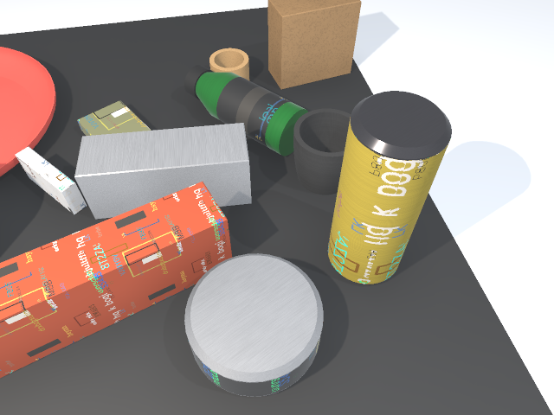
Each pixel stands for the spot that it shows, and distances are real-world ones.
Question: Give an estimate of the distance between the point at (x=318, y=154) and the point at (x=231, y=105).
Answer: About 10 cm.

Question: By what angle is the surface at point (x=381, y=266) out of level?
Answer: About 90°.

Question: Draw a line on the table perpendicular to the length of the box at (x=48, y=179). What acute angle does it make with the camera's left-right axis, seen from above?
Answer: About 52°.

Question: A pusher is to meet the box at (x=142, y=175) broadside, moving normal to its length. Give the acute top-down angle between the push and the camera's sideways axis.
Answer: About 82°.

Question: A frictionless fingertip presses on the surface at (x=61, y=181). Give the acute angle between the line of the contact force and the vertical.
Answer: About 0°.

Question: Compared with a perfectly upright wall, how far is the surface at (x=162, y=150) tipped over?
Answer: About 90°.

